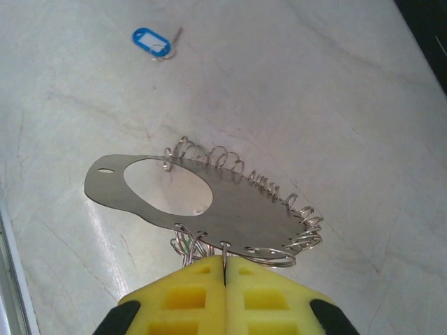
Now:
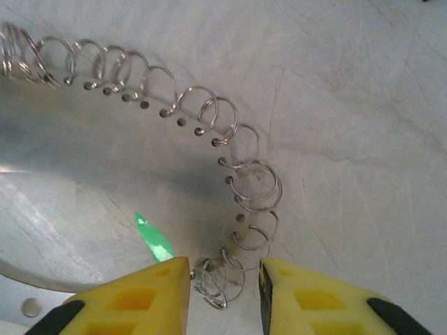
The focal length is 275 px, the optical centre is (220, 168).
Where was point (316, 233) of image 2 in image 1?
[412, 317]
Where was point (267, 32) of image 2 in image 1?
[393, 186]
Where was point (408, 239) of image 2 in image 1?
out of view
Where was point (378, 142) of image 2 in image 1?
out of view
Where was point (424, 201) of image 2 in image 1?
out of view
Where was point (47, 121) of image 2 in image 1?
[265, 208]
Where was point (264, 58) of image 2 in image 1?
[389, 201]
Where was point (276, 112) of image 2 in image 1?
[393, 233]
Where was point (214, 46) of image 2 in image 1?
[361, 187]
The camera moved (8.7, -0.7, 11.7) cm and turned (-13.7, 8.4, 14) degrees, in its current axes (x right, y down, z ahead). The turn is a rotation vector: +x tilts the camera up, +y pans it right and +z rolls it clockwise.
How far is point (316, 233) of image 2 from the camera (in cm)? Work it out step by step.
Same point in image 1: (412, 317)
Lens distortion: small
Without the rotation = (412, 317) rotated by (13.7, -8.4, -14) degrees = (364, 195)
Parallax in x = 364 - 316 = 48 px
Pixels from centre = 364 - 220 = 144 px
Depth = (focal length * move right - pixels from centre * move ahead) / parallax = (275 * 8.7 - 144 * 11.7) / 48 = (2392.5 - 1684.8) / 48 = 707.7 / 48 = 14.7 cm
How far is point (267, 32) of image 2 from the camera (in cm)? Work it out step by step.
Same point in image 1: (393, 186)
Lens distortion: small
Without the rotation = (393, 186) rotated by (13.7, -8.4, -14) degrees = (337, 85)
Parallax in x = 337 - 267 = 70 px
Pixels from centre = 337 - 220 = 117 px
Depth = (focal length * move right - pixels from centre * move ahead) / parallax = (275 * 8.7 - 117 * 11.7) / 70 = (2392.5 - 1368.9) / 70 = 1023.6 / 70 = 14.6 cm
